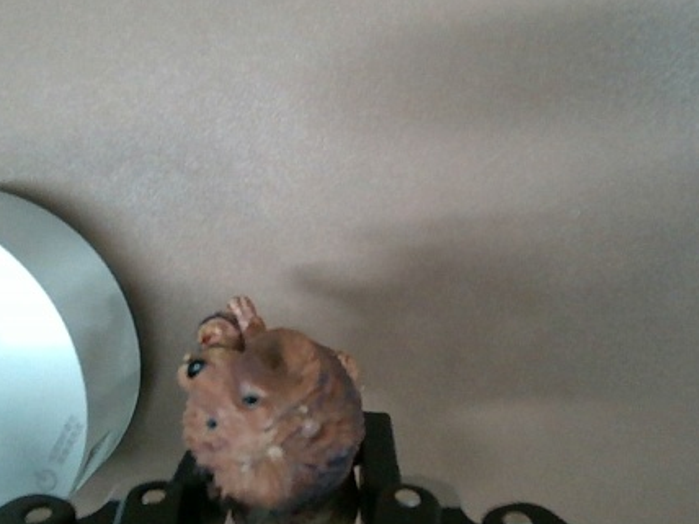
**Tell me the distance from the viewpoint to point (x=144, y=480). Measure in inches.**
9.0 inches or so.

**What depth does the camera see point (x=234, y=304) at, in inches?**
I'd estimate 4.9 inches.

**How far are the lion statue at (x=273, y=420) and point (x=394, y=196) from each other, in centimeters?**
About 10.2 centimeters, straight-line.

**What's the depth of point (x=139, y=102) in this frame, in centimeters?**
Estimated at 19.8 centimeters.

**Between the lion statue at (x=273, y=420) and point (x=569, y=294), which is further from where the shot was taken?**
My answer is point (x=569, y=294).

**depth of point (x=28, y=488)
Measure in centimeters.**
I'd say 19.3 centimeters.

